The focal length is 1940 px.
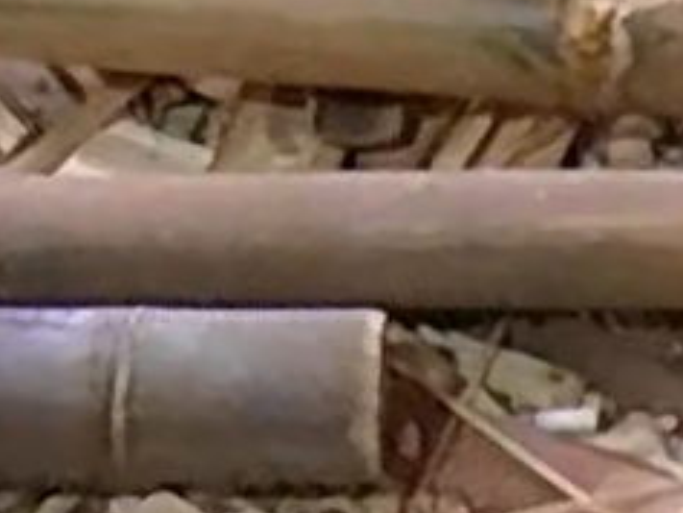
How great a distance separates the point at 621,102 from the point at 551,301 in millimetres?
78

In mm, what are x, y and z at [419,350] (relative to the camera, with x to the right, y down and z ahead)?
(27, 32, 668)

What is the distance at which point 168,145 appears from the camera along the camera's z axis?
2.433ft

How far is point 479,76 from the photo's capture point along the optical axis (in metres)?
0.698

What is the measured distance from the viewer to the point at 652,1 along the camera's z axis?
0.663 m

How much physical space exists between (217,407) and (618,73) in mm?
186

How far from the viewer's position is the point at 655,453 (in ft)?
2.100

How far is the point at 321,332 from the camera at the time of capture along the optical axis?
61.5cm

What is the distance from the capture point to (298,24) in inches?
27.02

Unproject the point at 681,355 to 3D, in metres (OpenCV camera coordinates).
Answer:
(0.117, 0.034, 0.666)

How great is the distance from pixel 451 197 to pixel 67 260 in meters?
0.131

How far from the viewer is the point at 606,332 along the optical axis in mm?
668

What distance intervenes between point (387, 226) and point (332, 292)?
0.030 m

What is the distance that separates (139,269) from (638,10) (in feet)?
0.628

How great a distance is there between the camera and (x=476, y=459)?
64.1 centimetres

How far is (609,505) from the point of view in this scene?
62.9cm

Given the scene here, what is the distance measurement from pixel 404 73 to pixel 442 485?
0.154 metres

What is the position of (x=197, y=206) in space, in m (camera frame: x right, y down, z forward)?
(-0.048, -0.017, 0.654)
